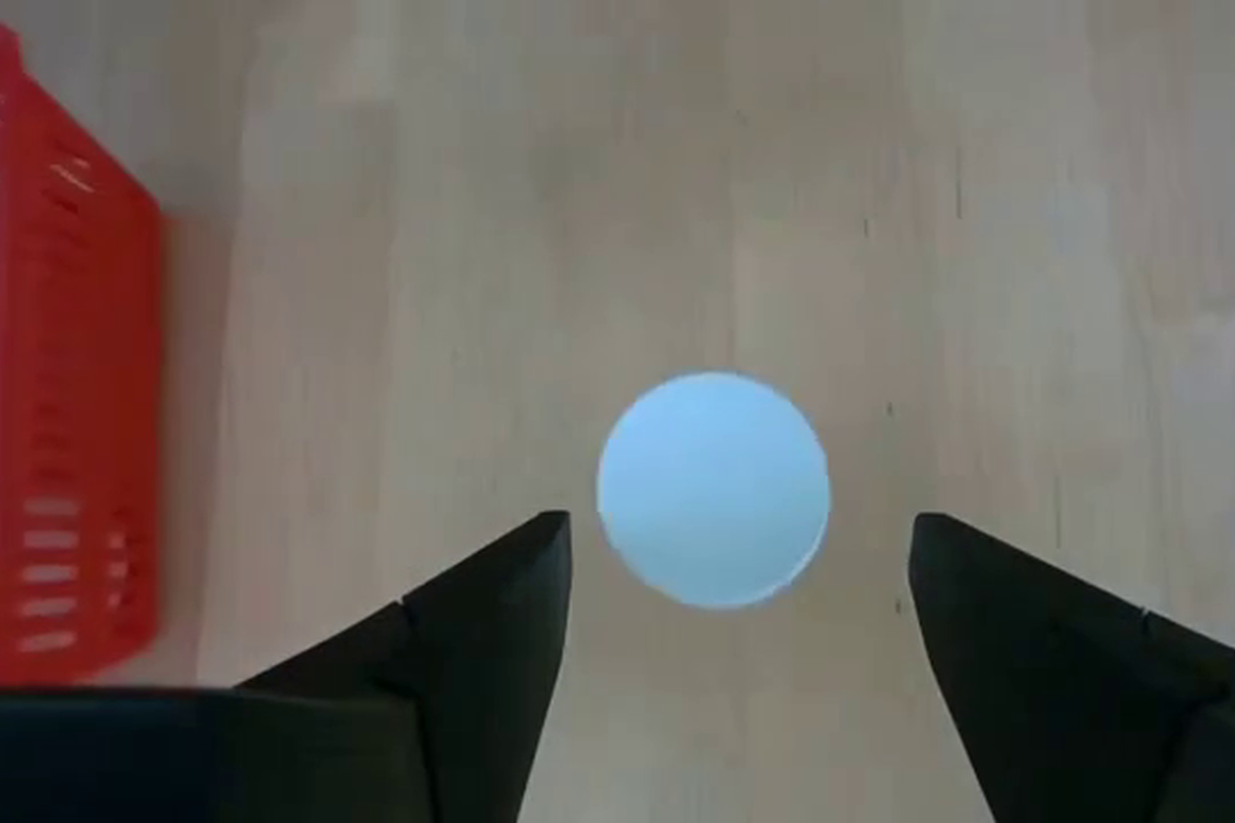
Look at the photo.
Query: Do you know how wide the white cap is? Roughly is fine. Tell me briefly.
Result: Around 0.04 meters across.
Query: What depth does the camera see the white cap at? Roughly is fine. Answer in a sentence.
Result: The depth is 0.11 meters.
